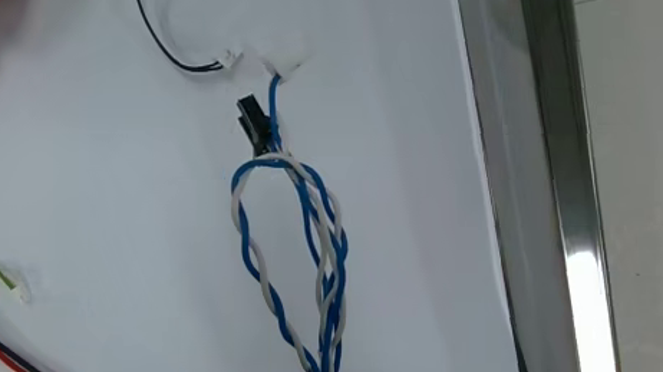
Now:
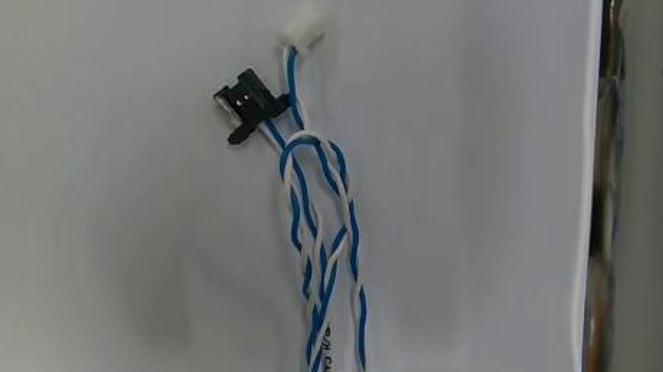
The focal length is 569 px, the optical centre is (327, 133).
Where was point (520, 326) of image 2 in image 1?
[461, 286]
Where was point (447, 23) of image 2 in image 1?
[374, 102]
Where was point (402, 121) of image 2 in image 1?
[357, 167]
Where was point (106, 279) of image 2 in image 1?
[190, 293]
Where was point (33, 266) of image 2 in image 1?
[144, 291]
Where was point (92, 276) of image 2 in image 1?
[181, 292]
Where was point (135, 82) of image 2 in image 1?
[188, 170]
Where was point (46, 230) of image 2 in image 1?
[149, 268]
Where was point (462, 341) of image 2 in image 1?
[424, 300]
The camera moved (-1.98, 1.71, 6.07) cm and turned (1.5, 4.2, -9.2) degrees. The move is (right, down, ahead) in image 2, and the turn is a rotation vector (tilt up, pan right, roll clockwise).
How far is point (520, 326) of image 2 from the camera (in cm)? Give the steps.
In image 1: (461, 286)
Lens distortion: small
Corrected for the turn = (461, 286) rotated by (-1.5, -4.2, 9.2) degrees = (392, 316)
Disparity in x = 392 - 520 = -128 px
Pixels from centre = 392 - 327 = 65 px
Depth = (focal length · move right - pixels from centre · move ahead) / disparity = (569 · (-1.98) - 65 · 6.07) / (-128) = (-1126.62 - 394.55) / (-128) = -1521.17 / (-128) = 11.9 cm
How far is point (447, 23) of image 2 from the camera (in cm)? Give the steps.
In image 1: (374, 102)
Lens distortion: small
Corrected for the turn = (374, 102) rotated by (-1.5, -4.2, 9.2) degrees = (335, 121)
Disparity in x = 335 - 447 = -112 px
Pixels from centre = 335 - 327 = 8 px
Depth = (focal length · move right - pixels from centre · move ahead) / disparity = (569 · (-1.98) - 8 · 6.07) / (-112) = (-1126.62 - 48.56) / (-112) = -1175.18 / (-112) = 10.5 cm
